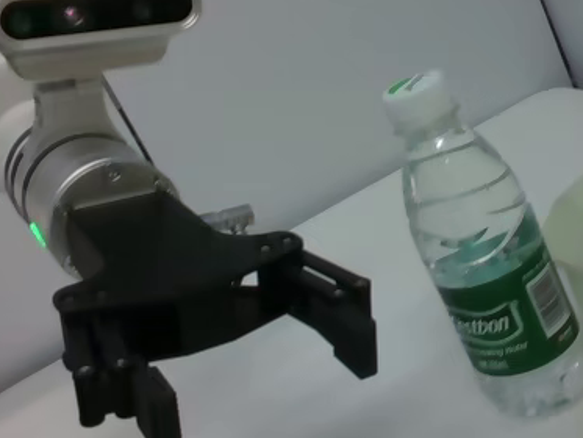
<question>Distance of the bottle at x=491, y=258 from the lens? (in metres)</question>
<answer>about 0.439 metres</answer>
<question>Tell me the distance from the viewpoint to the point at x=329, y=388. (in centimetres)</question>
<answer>about 59.1 centimetres</answer>
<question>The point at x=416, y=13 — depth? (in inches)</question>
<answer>about 34.4 inches</answer>
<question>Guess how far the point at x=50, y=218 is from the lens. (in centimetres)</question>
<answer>about 40.6 centimetres</answer>
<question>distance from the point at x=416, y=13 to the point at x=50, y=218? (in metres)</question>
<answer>about 0.550 metres</answer>
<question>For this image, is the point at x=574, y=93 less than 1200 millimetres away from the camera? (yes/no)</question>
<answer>yes</answer>
